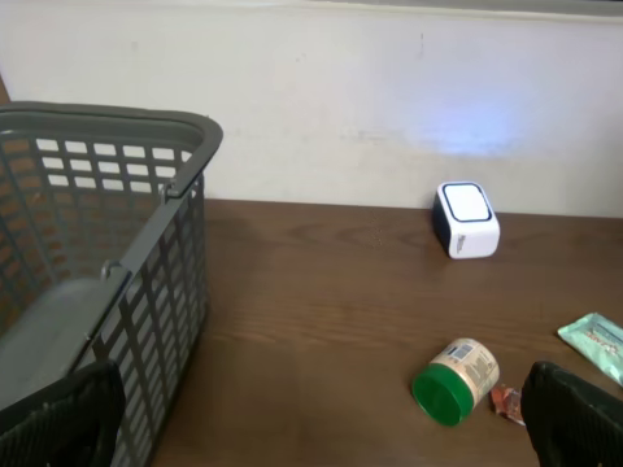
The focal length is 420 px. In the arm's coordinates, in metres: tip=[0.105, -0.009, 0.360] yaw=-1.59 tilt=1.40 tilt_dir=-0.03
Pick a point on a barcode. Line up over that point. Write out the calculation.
Barcode: pixel (460, 352)
Going straight down, the gripper lands: below the picture
Error right in the picture: about 0.178 m
Error up in the picture: about 0.257 m
Picture right, in the arm's axes = (cos(yaw), sin(yaw)) = (cos(-1.59), sin(-1.59)) = (-0.019, -1.000)
Picture up, in the arm's axes = (-sin(yaw), cos(yaw)) = (1.000, -0.019)
Move = error right * picture right + error up * picture up = 0.178 * (-0.019, -1.000) + 0.257 * (1.000, -0.019) = (0.254, -0.183) m
Target = tip + move = (0.105, -0.009) + (0.254, -0.183) = (0.359, -0.192) m
Distance to move = sqrt(0.254^2 + (-0.183)^2) = 0.313 m
Already lined up (within 0.02 m)? 0.313 >= 0.02, so no
